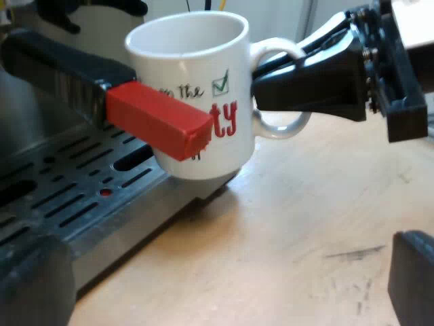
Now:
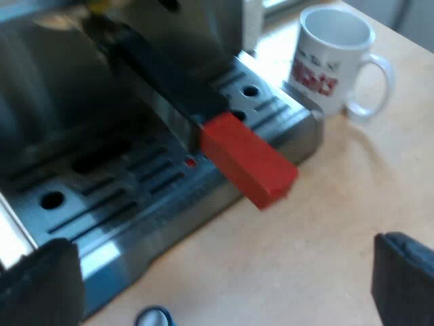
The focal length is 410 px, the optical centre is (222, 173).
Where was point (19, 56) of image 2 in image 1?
out of view
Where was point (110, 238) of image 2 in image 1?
hidden
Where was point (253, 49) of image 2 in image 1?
hidden
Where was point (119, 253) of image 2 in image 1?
hidden
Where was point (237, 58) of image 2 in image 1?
hidden
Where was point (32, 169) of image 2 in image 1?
out of view
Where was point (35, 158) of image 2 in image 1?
out of view
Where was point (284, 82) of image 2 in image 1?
hidden
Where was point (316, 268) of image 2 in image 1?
[250, 285]
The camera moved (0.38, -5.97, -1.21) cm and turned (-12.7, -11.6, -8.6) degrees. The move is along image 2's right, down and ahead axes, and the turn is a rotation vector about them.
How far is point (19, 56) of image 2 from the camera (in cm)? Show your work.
In image 1: out of view, so can't triangulate
Depth by eye ≈ 28.6 cm
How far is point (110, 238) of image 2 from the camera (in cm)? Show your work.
In image 1: hidden, so can't triangulate
Depth by eye ≈ 30.4 cm
